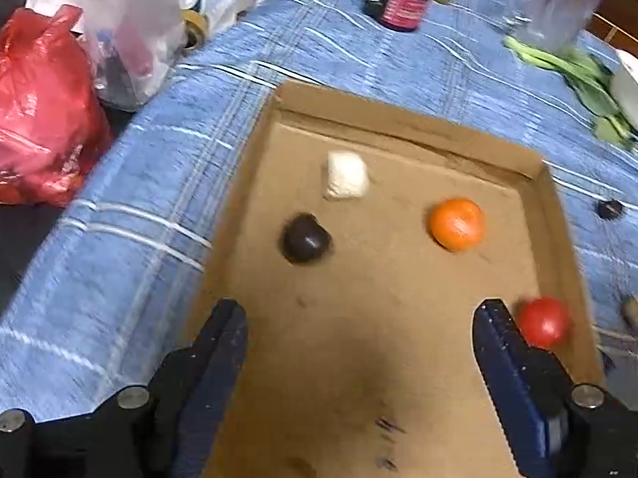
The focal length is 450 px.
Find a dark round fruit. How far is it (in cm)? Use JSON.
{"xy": [304, 240], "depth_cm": 22.7}
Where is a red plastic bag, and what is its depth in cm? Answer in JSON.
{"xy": [28, 131], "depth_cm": 45.5}
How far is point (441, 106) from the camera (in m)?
0.364
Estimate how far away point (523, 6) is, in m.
0.502
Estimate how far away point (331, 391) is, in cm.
19.8
